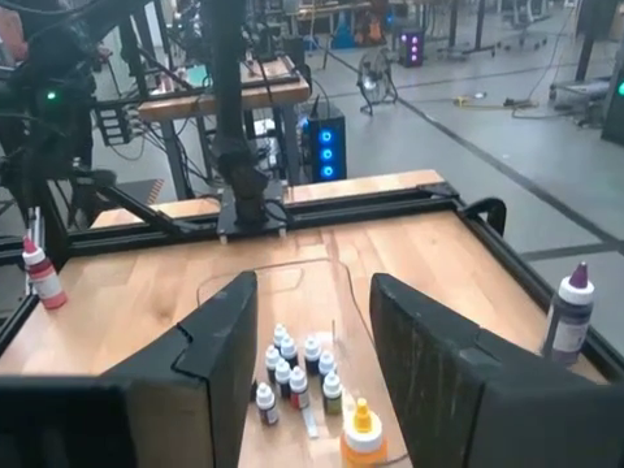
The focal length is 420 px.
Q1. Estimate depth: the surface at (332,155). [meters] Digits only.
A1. 2.92

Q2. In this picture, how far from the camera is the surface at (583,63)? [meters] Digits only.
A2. 4.47

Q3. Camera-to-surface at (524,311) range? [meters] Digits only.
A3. 0.56

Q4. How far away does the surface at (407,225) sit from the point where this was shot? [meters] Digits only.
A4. 0.77

